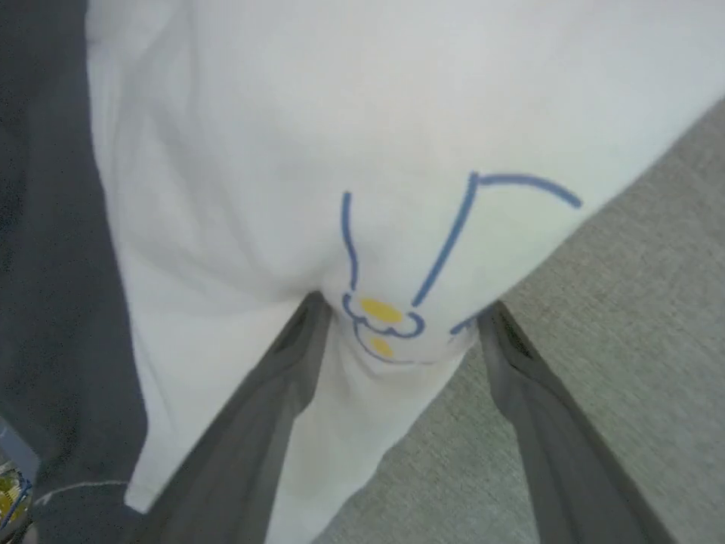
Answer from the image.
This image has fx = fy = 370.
What's the range from the camera to the spot at pixel column 574, row 276? (Unit: centimeters) No need to be exact. Return JSON.

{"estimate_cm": 10}

how far apart the spot at pixel column 719, row 421 and the spot at pixel column 482, row 518
(Unit: centimeters) No need to be exact. Return JSON.

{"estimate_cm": 7}

From where this photo was taken, how far away is the spot at pixel column 406, row 491? (Unit: centimeters) No need to be exact. Return JSON.

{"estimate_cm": 11}

Estimate depth: the spot at pixel column 482, row 518. (Unit: centimeters) No need to be exact. Return JSON.

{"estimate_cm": 10}

